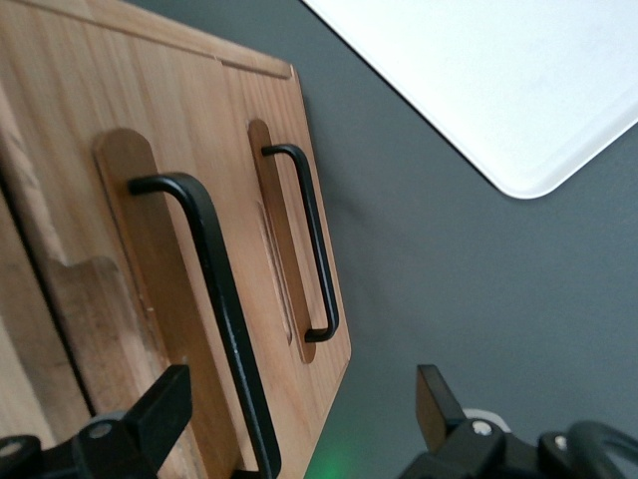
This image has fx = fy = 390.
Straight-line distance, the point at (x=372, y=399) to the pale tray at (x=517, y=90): 389 millimetres.
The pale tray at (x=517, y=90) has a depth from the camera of 343 millimetres.
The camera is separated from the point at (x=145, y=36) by 191 millimetres.
